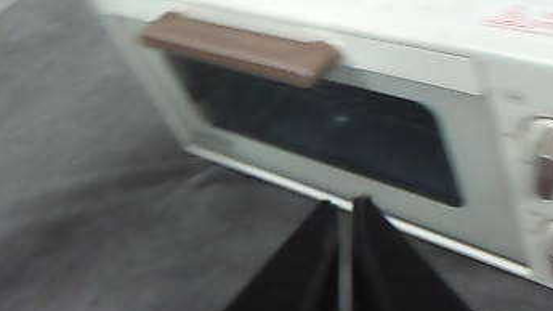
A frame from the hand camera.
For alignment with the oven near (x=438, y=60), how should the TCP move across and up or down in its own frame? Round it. 2 inches right and 2 inches down
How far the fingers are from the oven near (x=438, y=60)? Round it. roughly 9 inches
